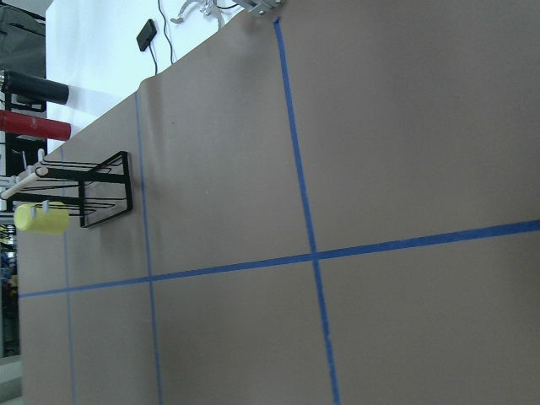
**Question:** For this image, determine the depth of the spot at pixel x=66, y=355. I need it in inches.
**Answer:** 40.3 in

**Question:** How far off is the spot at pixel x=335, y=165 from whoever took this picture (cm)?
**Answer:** 50.3 cm

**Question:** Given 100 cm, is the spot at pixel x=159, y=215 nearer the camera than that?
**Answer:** yep

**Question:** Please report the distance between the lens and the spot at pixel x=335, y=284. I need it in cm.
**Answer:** 49.5 cm

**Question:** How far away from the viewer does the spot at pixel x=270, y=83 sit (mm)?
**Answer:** 583 mm

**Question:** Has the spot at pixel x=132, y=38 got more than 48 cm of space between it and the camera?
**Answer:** yep

